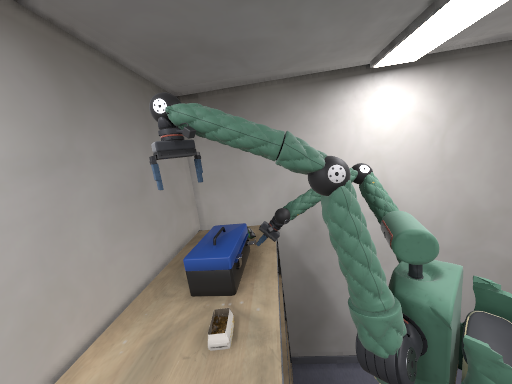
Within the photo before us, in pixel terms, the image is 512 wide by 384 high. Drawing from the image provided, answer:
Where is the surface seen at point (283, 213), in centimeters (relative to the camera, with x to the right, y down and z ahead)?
(14.1, 11.1, 101.1)

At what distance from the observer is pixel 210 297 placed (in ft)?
2.745

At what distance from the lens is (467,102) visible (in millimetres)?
1405

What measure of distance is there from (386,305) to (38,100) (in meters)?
1.191

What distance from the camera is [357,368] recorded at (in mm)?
1838

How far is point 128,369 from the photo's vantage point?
57.6 centimetres

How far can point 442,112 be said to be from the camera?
4.691 ft

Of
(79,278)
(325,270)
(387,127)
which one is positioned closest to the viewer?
(79,278)

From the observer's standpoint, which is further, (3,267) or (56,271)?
(56,271)

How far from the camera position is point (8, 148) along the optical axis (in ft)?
1.757

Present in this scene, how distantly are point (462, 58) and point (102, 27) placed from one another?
2.116 metres

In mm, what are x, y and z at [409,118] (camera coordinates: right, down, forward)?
(1136, -544, 1455)

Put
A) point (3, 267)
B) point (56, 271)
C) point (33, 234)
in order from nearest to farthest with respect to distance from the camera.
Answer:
point (3, 267) → point (33, 234) → point (56, 271)

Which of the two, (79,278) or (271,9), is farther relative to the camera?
(271,9)

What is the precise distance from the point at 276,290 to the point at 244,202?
93.2 centimetres

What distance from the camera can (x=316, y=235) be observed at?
1.685 m

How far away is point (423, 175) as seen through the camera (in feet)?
4.995

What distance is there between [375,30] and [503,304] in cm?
125.0

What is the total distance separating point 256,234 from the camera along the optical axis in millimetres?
1443

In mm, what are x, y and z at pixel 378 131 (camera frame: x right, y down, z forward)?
(928, -458, 1489)

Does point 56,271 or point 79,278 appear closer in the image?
point 56,271

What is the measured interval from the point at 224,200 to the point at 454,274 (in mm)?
1411

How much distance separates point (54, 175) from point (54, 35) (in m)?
0.499
